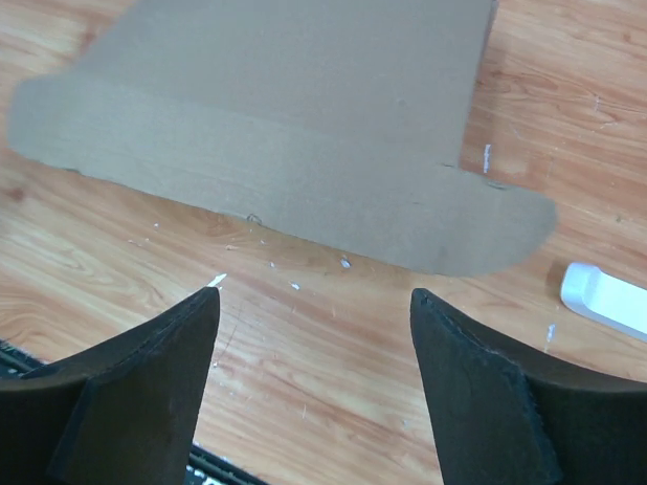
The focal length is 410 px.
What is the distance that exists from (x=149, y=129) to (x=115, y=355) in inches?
7.69

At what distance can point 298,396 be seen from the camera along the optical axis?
0.301m

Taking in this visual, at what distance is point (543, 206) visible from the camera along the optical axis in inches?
7.72

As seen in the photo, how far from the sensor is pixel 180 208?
34.9 centimetres

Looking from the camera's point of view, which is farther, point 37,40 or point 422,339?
point 37,40

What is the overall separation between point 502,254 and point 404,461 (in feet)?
0.565

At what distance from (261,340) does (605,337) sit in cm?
25.2

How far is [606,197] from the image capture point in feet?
1.041

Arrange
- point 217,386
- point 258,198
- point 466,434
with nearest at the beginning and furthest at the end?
point 466,434
point 258,198
point 217,386

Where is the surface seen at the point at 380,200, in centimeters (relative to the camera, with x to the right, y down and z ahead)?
(3.1, -2.2, 22.0)

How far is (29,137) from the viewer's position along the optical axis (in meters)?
0.256

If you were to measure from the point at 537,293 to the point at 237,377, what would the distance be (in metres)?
0.235

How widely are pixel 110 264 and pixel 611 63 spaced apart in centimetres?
45.9

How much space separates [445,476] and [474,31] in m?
0.271

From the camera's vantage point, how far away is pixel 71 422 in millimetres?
62

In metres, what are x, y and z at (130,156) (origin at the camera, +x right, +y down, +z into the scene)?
(-0.116, -0.052, 0.242)

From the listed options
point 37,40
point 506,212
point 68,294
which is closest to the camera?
point 506,212

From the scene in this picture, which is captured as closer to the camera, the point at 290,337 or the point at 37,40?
the point at 290,337

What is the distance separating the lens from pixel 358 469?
28.5 centimetres

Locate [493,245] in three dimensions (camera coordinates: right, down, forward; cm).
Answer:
(8.4, 0.2, 20.3)

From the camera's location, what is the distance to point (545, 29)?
0.359 meters

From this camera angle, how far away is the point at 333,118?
0.244 meters

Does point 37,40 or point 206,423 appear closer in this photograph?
point 206,423
